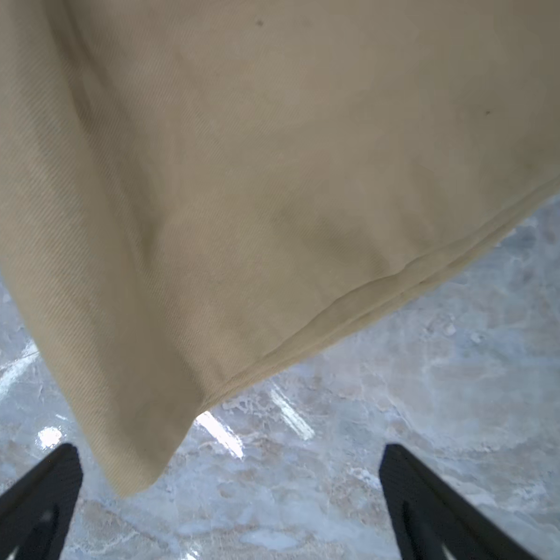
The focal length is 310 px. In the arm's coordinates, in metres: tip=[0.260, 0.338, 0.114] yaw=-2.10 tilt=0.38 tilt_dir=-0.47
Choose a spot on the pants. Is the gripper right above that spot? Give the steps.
Pants: at (243, 169)
Going straight down, the gripper lands at: (245, 359)
Error right in the picture ≈ -0.002 m
Error up in the picture ≈ 0.096 m
Picture right, in the arm's axes = (cos(yaw), sin(yaw)) = (cos(-2.10), sin(-2.10)) = (-0.505, -0.863)
Picture up, in the arm's axes = (-sin(yaw), cos(yaw)) = (0.863, -0.505)
Move = error right * picture right + error up * picture up = -0.002 * (-0.505, -0.863) + 0.096 * (0.863, -0.505) = (0.084, -0.047) m
Target = tip + move = (0.260, 0.338) + (0.084, -0.047) = (0.344, 0.291) m
Distance to move = sqrt(0.084^2 + (-0.047)^2) = 0.096 m
Lined up (within 0.02 m)? 0.096 >= 0.02, so no
